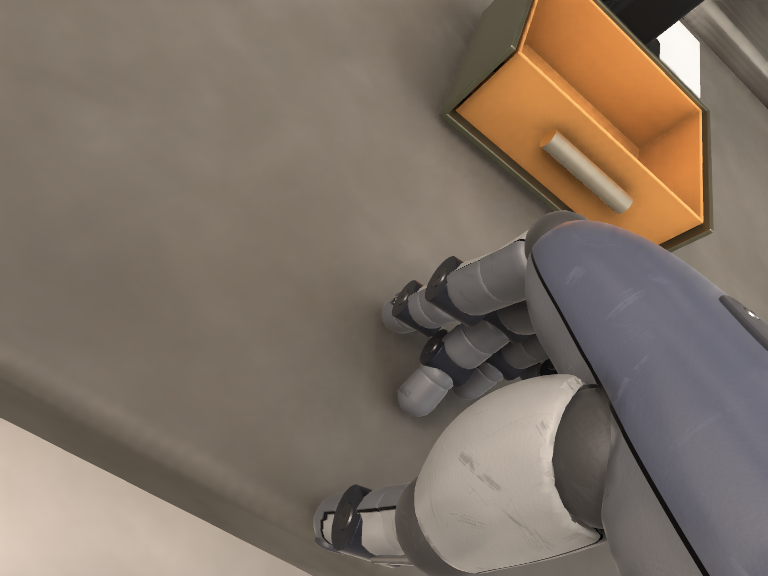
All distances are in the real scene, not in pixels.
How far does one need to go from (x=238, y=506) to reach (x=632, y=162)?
0.23 m

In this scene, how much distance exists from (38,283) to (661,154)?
330 mm

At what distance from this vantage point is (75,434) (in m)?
0.17

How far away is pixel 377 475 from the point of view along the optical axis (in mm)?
202

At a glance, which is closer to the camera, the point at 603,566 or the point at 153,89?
the point at 153,89

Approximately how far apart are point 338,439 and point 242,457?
0.03 m

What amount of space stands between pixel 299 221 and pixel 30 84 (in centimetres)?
9.4

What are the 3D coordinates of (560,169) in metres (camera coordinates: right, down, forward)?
(0.086, -0.058, 0.300)

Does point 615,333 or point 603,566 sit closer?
point 615,333

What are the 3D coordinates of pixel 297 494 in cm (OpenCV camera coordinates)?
(-2.6, 6.2, 18.4)

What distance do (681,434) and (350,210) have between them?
0.18 metres

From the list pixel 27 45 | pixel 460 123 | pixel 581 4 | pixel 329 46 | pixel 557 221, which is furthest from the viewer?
pixel 581 4

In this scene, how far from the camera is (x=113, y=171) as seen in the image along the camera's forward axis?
191 millimetres

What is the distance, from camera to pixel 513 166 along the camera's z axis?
0.30 meters

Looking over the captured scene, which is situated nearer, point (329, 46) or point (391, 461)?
point (391, 461)

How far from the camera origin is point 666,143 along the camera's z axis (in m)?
0.36

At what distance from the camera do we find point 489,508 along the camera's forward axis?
10.2 centimetres

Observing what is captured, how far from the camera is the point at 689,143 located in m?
0.34

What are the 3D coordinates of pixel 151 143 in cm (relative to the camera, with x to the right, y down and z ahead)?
(-7.7, -4.8, 20.3)

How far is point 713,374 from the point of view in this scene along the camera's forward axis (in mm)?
84

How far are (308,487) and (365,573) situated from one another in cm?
3.5

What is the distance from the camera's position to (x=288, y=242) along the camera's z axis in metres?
0.22

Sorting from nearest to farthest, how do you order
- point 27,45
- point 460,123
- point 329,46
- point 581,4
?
point 27,45 < point 329,46 < point 460,123 < point 581,4
